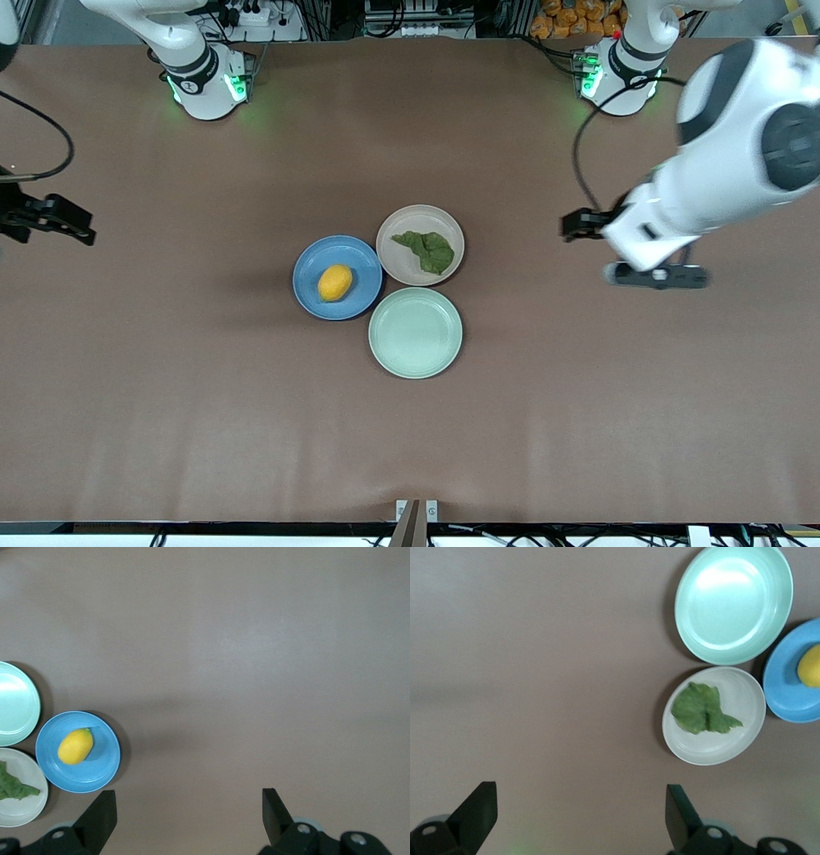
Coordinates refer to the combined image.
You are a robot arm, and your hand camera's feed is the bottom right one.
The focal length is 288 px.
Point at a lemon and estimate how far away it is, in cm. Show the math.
Location: (817, 664)
Edge pixels: (815, 645), (815, 687)
Size in the image = 687 - 645 = 42 px
Physical size: about 7.4 cm
Distance from the camera = focal length * physical size / size in the image = 288 * 7.4 / 42 = 50.7 cm
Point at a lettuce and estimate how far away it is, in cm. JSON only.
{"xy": [701, 710], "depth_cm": 51.6}
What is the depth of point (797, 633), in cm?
49.9
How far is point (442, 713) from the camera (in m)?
0.486
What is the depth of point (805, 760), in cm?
61.3
